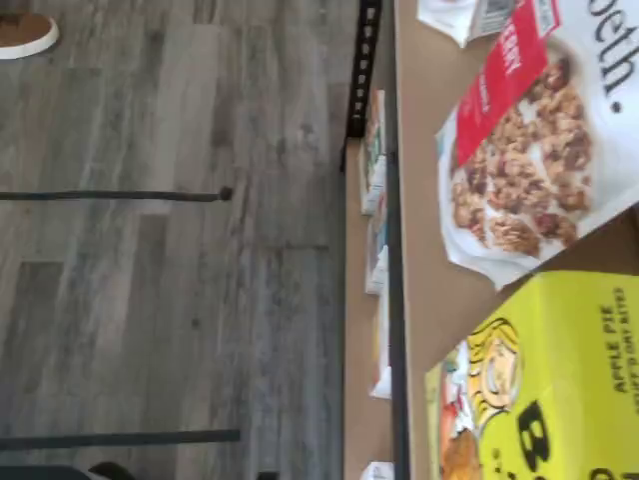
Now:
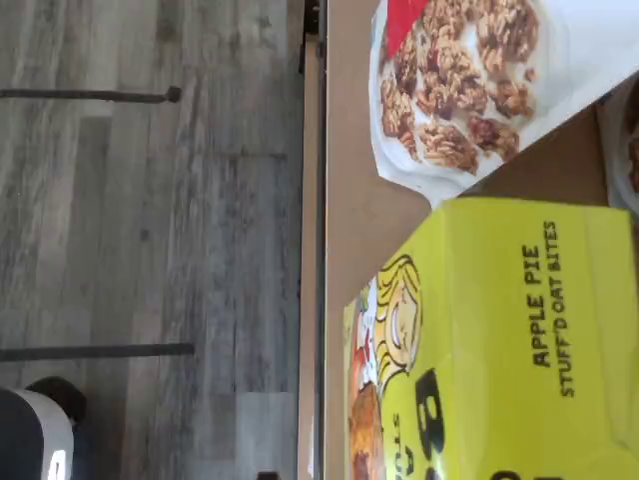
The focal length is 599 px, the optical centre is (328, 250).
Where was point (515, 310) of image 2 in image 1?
[598, 352]
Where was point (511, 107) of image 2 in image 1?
[571, 204]
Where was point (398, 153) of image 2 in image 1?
[469, 241]
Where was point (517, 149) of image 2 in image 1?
[576, 237]
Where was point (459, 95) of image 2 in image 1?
[526, 195]
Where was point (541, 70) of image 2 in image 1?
[595, 177]
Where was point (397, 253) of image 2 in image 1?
[490, 318]
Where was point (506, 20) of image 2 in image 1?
[566, 140]
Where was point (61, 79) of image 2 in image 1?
[123, 181]
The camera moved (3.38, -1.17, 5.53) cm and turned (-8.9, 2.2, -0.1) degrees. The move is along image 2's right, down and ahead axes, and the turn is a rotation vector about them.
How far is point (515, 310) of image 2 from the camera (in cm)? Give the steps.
Match in image 1: (598, 352)
Lens distortion: small
With the camera's turn undone = (598, 352) rotated by (8.9, -2.2, 0.1) degrees = (567, 258)
Parallax in x = 567 - 515 = 52 px
Pixels from centre = 567 - 328 = 239 px
Depth = (focal length * move right - pixels from centre * move ahead) / parallax = (599 * 3.38 - 239 * 5.53) / 52 = (2024.62 - 1321.67) / 52 = 702.95 / 52 = 13.5 cm
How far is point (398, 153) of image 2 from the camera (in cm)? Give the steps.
Match in image 1: (469, 241)
Lens distortion: small
With the camera's turn undone = (469, 241) rotated by (8.9, -2.2, 0.1) degrees = (447, 148)
Parallax in x = 447 - 398 = 49 px
Pixels from centre = 447 - 328 = 119 px
Depth = (focal length * move right - pixels from centre * move ahead) / parallax = (599 * 3.38 - 119 * 5.53) / 49 = (2024.62 - 658.07) / 49 = 1366.55 / 49 = 27.9 cm
